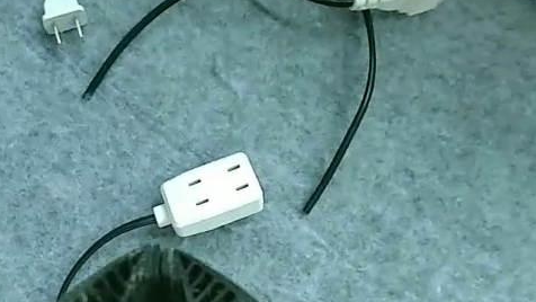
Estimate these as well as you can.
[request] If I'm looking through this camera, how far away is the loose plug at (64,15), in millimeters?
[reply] 279 millimeters
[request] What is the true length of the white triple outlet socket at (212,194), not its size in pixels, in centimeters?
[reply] 5.5 centimeters
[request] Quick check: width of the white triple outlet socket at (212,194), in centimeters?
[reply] 3.2 centimeters
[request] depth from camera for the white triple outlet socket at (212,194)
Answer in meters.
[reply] 0.254 meters
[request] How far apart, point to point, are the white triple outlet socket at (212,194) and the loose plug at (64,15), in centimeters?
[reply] 12.8 centimeters
